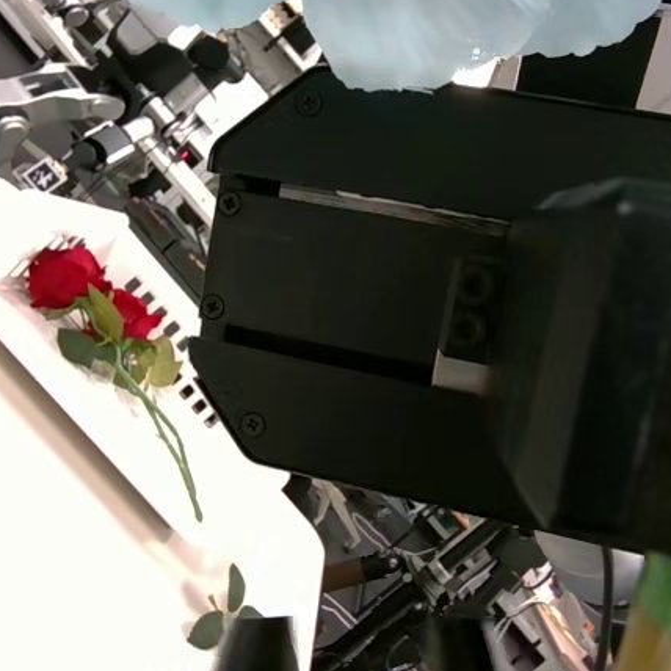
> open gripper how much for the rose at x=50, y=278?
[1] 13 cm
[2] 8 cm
[2] 8 cm
